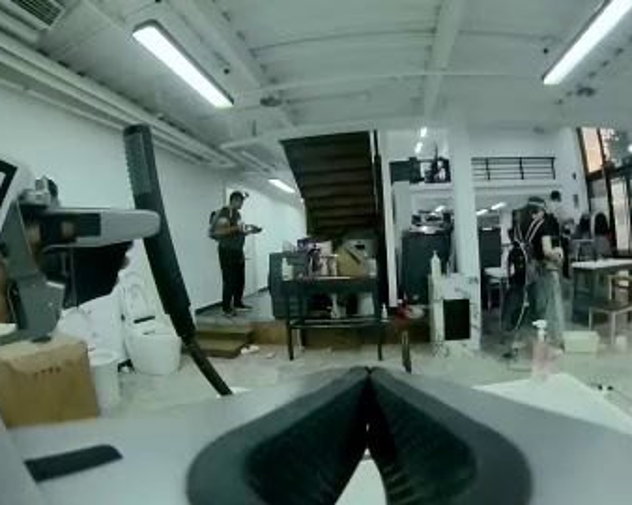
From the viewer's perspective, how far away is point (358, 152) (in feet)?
12.62

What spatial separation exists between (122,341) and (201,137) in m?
2.73

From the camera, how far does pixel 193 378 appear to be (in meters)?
2.54

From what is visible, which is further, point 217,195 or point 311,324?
point 217,195

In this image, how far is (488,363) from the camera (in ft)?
7.18

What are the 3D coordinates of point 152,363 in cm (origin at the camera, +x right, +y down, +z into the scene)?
(-163.6, 109.2, 261.2)

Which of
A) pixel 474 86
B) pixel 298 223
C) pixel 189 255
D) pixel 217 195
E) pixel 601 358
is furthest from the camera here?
pixel 298 223

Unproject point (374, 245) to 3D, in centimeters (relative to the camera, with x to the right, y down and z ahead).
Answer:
(86.2, -9.3, 408.7)

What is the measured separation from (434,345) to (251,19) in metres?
3.28

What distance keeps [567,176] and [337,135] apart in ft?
13.53

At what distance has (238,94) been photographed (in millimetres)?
2452

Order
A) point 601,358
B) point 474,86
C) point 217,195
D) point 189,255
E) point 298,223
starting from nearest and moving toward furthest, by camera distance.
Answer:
point 601,358, point 474,86, point 189,255, point 217,195, point 298,223

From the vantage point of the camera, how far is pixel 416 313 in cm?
306.3

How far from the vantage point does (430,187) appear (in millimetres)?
4871

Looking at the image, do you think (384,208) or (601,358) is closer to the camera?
(601,358)

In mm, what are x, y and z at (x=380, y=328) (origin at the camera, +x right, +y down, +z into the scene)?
(621, 757, 2698)

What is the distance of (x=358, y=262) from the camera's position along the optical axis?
315.7 centimetres

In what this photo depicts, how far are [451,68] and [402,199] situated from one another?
2.18 m

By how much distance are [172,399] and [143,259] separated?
5.381 feet

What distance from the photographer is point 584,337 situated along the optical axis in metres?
1.92

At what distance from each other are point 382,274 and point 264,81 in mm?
2831

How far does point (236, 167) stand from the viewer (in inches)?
178.88

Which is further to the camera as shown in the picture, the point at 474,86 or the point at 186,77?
the point at 474,86
